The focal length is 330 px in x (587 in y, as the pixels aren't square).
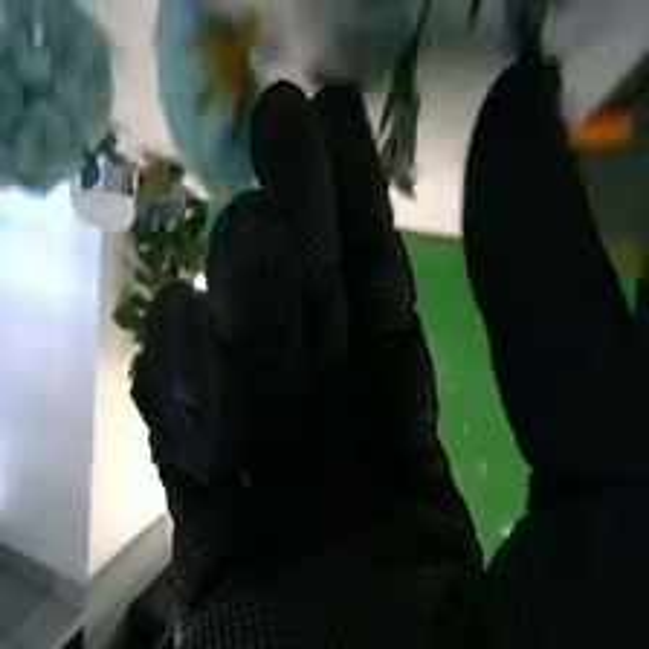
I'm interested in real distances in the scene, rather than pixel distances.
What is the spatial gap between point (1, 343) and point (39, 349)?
361mm

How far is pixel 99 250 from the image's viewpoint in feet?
8.604

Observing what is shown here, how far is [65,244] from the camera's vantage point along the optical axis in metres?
2.647

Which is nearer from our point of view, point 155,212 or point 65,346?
point 155,212

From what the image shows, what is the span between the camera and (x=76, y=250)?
2.640 m

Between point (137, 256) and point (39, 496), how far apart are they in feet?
4.682

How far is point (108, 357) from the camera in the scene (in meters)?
2.786

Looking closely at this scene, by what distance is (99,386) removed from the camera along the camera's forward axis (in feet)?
8.985

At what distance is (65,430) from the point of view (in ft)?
8.985

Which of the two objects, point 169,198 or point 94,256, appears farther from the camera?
point 94,256

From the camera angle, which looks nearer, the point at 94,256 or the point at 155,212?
the point at 155,212

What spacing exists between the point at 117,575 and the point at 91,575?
32.7 centimetres

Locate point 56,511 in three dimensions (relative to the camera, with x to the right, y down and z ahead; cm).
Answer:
(-234.2, 92.1, 280.1)

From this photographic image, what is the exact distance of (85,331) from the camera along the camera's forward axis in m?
2.667

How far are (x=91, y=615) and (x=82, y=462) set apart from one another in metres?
0.827

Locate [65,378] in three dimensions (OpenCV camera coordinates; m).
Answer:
(-2.194, 0.264, 2.711)

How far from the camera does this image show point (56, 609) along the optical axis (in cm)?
279.8

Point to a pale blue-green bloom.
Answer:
(50, 94)
